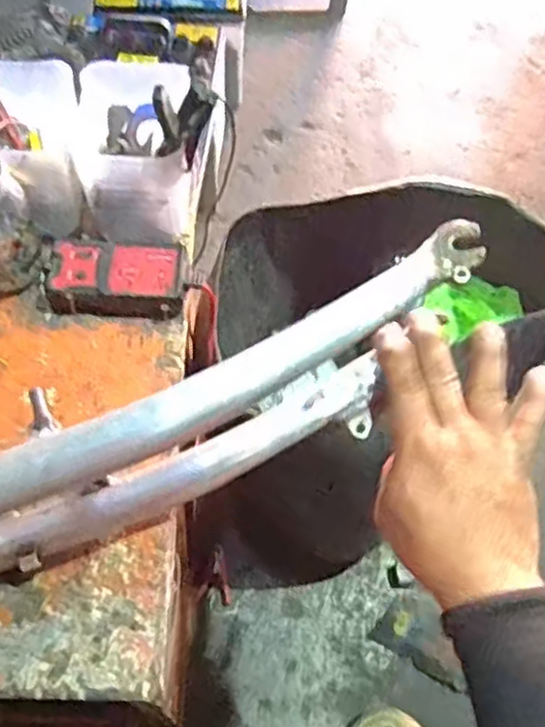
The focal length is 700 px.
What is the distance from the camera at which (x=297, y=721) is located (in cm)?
84.5

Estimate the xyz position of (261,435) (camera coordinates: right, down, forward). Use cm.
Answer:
(-0.8, 5.1, 47.0)

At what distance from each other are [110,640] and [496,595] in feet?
0.789

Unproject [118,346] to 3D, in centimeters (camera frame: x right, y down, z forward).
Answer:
(-12.1, -1.1, 54.7)

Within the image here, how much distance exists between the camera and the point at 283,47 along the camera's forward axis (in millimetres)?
1487

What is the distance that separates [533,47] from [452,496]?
143.3cm

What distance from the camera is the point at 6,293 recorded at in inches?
21.98

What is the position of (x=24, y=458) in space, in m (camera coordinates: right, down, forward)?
(-0.128, 0.051, 0.354)

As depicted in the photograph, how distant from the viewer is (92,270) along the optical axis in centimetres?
55.9

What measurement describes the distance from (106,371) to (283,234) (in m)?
0.320

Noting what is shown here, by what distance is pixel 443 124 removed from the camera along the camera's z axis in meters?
1.394

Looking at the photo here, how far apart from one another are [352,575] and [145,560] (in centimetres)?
53.7

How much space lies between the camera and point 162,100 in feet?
1.643

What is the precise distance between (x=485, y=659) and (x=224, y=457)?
0.198 meters

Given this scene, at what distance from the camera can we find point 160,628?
0.444 meters

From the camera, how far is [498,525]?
407 millimetres

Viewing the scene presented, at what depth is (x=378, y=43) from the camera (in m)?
1.506
